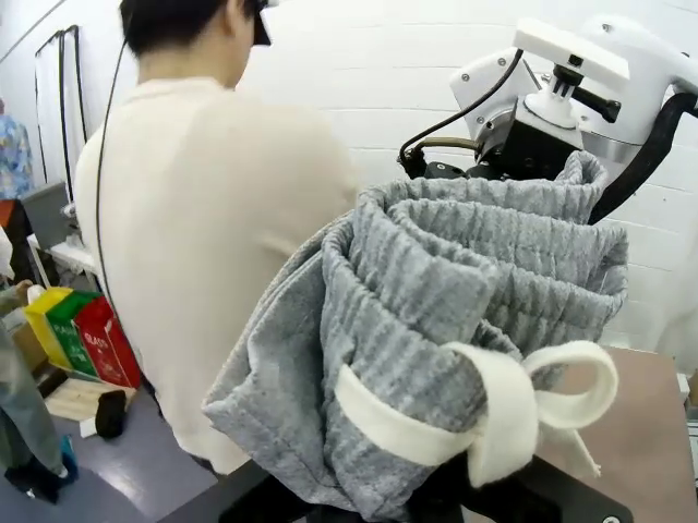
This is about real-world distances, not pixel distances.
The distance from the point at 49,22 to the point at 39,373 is 2.6 meters.
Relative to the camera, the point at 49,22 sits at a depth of 2.0 meters.
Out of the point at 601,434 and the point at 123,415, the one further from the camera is the point at 123,415.
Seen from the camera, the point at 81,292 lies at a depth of 1.6 meters.
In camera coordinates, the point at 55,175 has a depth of 2.6 meters.
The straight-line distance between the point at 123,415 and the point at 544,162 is 2.0 meters.
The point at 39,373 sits 1.8 meters from the camera.
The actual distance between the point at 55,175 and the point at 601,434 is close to 3.8 meters.
